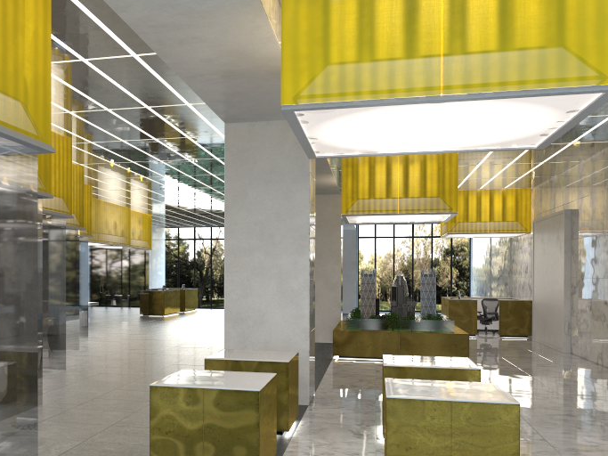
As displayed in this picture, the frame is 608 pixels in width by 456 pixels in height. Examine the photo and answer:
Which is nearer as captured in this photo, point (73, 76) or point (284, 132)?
point (73, 76)

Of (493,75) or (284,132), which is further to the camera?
(284,132)

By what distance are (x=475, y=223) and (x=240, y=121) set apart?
1988cm

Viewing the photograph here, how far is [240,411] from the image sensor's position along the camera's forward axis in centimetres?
848

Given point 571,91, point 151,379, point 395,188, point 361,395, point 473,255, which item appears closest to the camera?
point 571,91

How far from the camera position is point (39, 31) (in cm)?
832

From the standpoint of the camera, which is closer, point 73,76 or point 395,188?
point 73,76

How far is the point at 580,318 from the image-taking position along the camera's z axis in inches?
994

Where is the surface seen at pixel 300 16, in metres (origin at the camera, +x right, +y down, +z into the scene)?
(-0.06, -2.14, 8.08)

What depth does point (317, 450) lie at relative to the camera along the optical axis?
10702 mm

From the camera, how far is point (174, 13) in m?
8.61

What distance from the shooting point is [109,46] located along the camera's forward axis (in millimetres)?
11423

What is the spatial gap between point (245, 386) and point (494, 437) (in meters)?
2.61

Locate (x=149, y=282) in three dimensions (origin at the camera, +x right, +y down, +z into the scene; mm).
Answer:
(-10341, 3671, 50765)

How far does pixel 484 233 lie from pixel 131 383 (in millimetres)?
19953

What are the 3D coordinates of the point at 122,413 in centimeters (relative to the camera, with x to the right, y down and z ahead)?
(-311, 322, 1273)

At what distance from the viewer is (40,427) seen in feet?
37.0

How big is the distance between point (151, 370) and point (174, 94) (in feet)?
24.8

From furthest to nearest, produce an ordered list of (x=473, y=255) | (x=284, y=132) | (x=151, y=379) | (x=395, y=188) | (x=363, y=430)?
(x=473, y=255), (x=395, y=188), (x=151, y=379), (x=284, y=132), (x=363, y=430)

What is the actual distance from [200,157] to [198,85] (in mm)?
10700

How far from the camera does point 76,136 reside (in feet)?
60.8

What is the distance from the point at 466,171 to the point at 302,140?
1813 cm

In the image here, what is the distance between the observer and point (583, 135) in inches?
827
